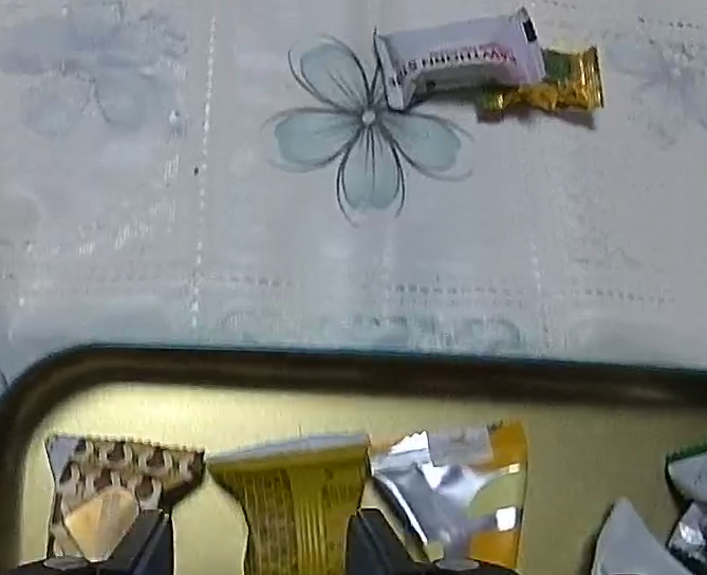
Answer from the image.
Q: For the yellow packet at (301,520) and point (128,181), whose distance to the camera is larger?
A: Point (128,181).
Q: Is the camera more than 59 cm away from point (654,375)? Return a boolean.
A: False
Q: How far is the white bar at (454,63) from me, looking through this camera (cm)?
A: 29.2 cm.
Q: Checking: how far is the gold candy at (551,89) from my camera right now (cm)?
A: 30.2 cm.
